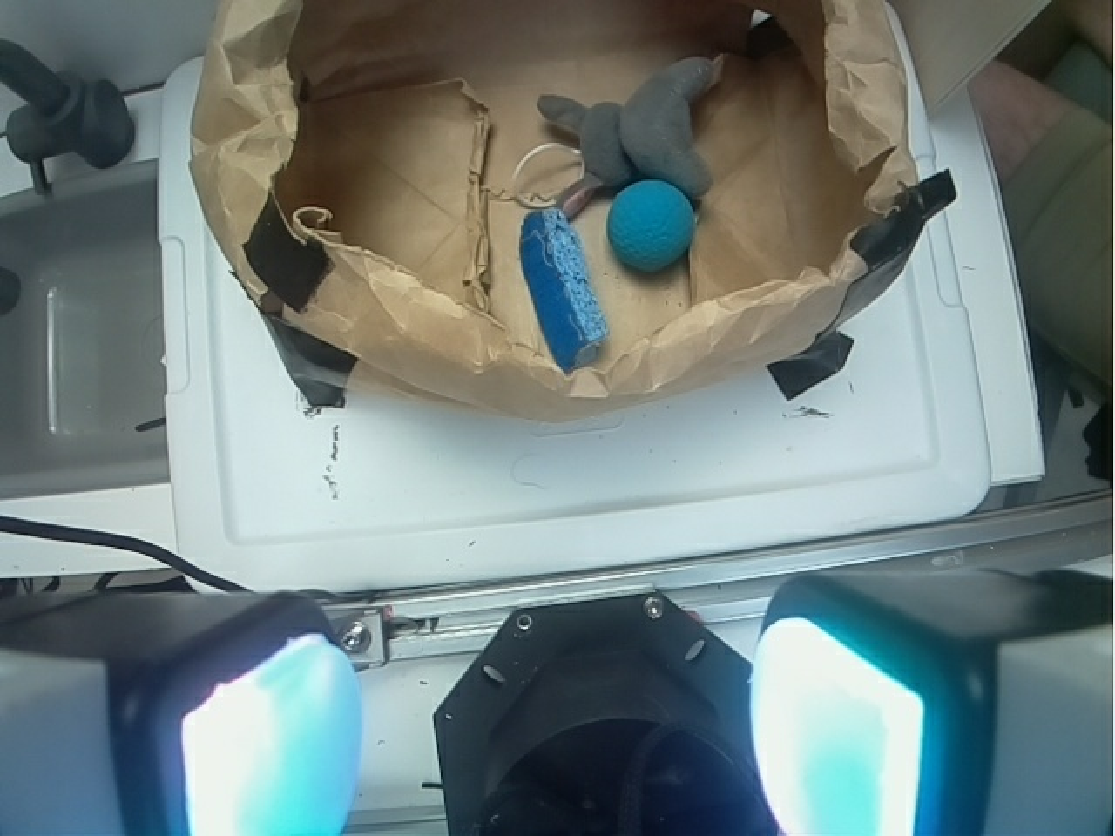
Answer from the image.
The vertical direction in the picture that takes the paper bag located at (366, 129) to the blue sponge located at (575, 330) is down.
If the teal ball were picked up and set down at the paper bag located at (366, 129), it would have traveled across the image to the left.
direction to move the paper bag located at (366, 129) to reach the blue sponge, left or right: right
